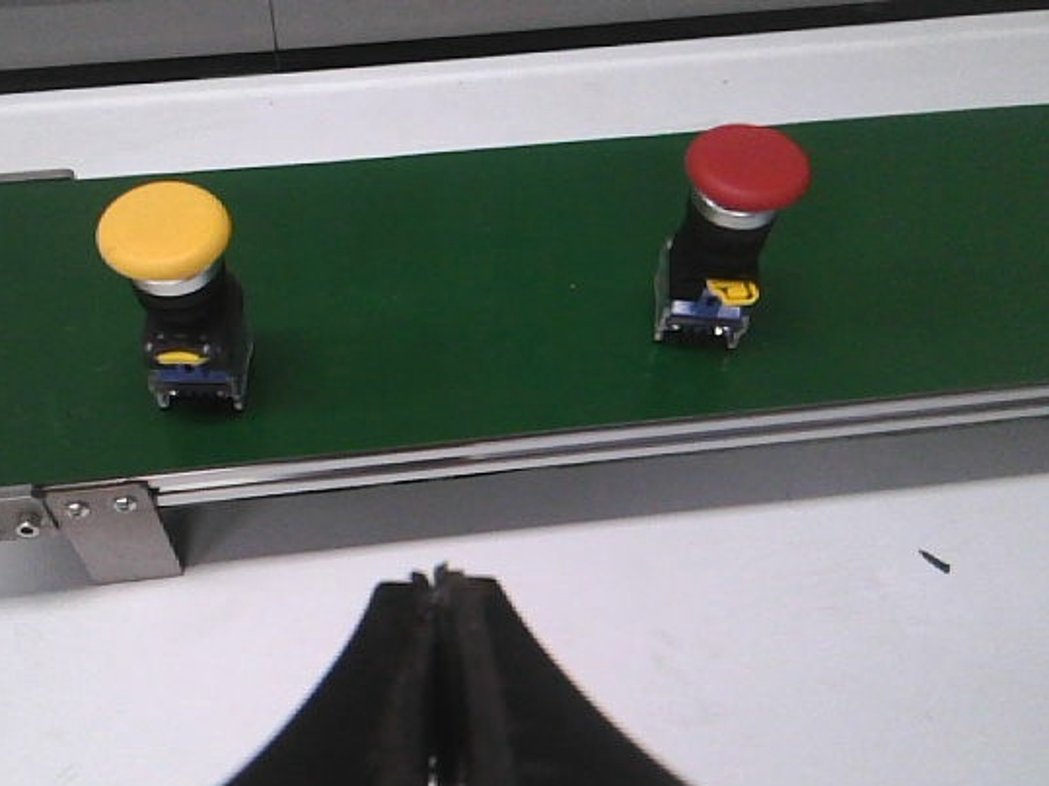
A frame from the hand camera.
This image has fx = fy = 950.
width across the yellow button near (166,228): 0.038 m.
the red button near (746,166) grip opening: 0.038 m.
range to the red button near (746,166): 0.312 m.
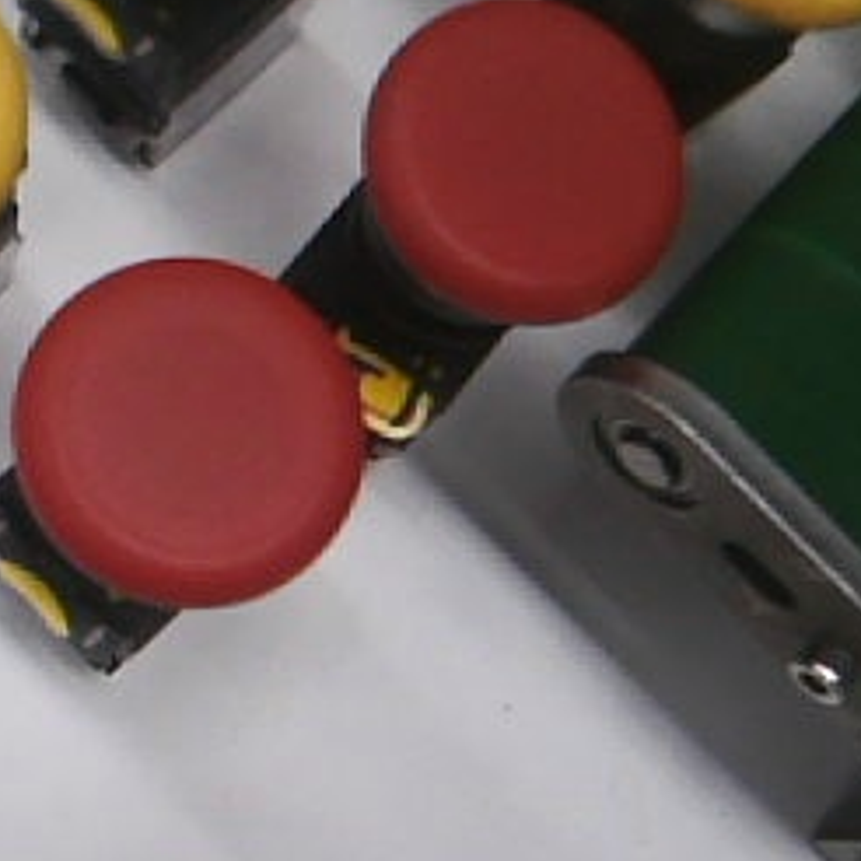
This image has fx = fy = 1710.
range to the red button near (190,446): 0.182 m.
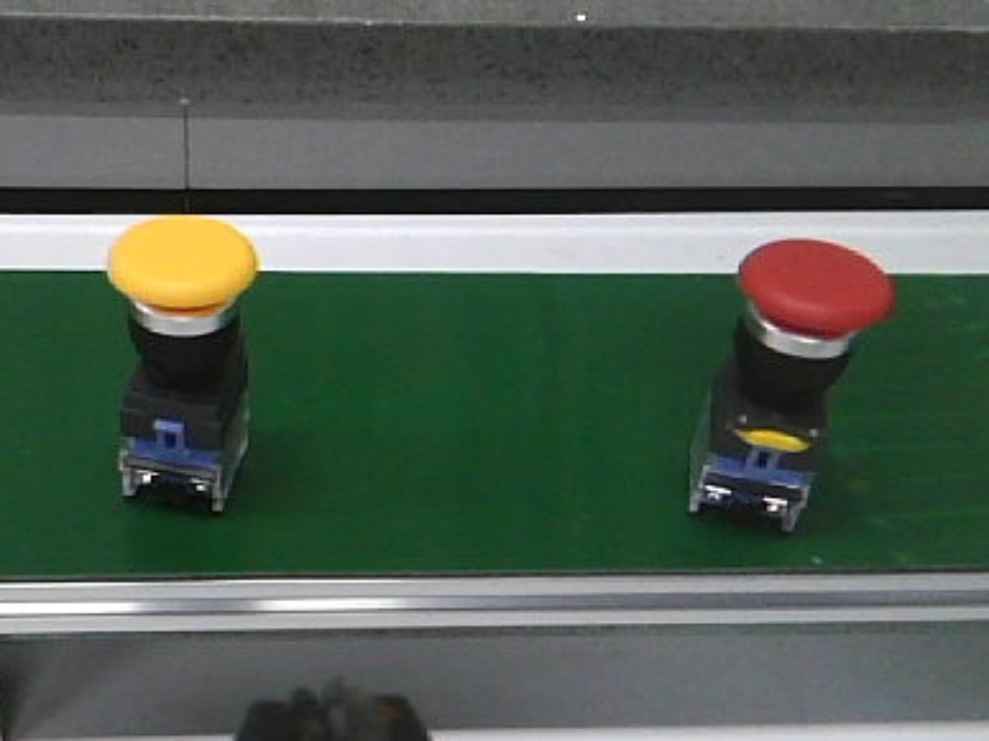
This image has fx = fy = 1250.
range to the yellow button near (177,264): 0.311 m.
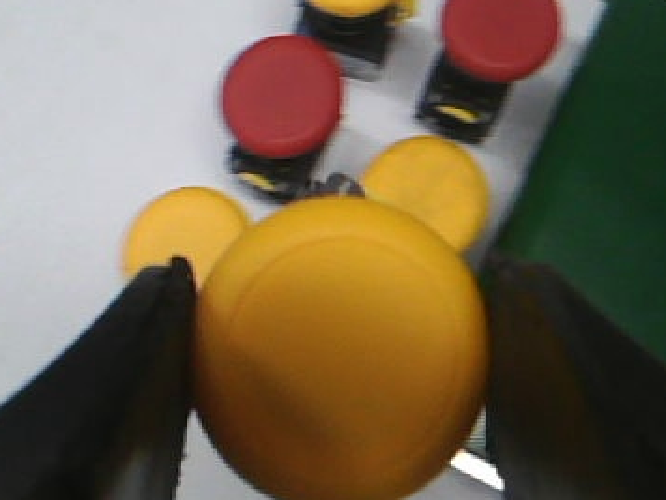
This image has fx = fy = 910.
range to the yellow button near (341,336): 0.114 m.
